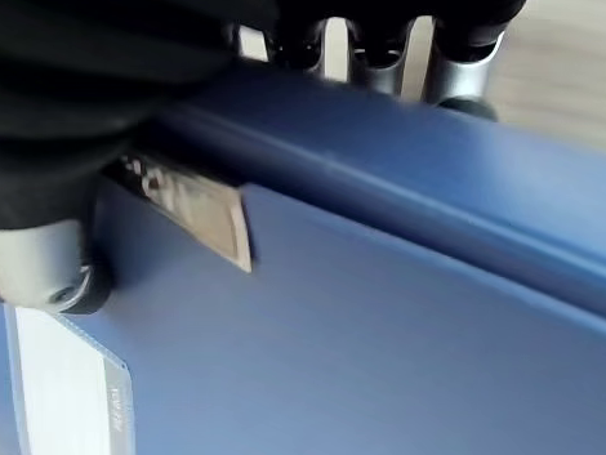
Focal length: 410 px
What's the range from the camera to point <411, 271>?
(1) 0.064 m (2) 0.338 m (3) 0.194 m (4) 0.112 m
(1)
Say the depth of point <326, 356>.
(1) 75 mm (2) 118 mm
(1)
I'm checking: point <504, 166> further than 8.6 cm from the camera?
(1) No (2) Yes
(1)
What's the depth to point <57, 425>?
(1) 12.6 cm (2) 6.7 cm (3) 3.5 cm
(1)
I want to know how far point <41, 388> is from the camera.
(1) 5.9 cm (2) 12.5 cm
(2)
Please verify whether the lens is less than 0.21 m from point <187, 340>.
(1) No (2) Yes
(2)
